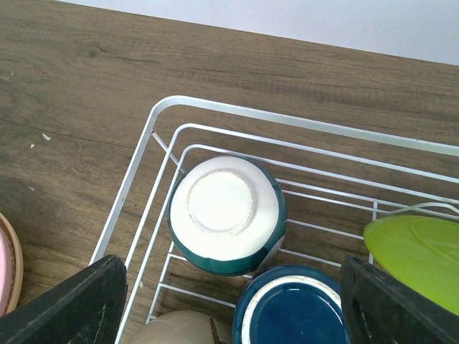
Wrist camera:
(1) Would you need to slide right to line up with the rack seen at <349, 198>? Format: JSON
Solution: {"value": true}
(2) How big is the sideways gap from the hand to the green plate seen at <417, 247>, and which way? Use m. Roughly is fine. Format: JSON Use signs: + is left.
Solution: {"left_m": -0.13}
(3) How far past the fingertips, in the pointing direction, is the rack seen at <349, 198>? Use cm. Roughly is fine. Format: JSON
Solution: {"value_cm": 20}
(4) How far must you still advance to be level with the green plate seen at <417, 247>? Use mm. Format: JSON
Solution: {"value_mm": 88}
